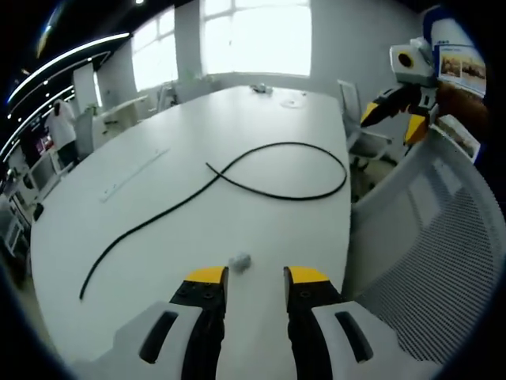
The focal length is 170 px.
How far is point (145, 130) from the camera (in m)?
0.719
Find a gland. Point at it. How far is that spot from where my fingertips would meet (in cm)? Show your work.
Where the fingertips would meet: at (260, 269), depth: about 11.6 cm
Gland: at (239, 260), depth: about 23.6 cm
Ahead = object depth - fingertip depth = 23.6 - 11.6 = 12.0 cm
Right of the fingertips: about -2.8 cm
Down from the fingertips: about 4.6 cm
Straight-line distance = sqrt(ahead^2 + right^2 + down^2) = sqrt(12.0^2 + (-2.8)^2 + 4.6^2) = 13.2 cm
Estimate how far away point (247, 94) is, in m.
1.258
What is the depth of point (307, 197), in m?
0.339
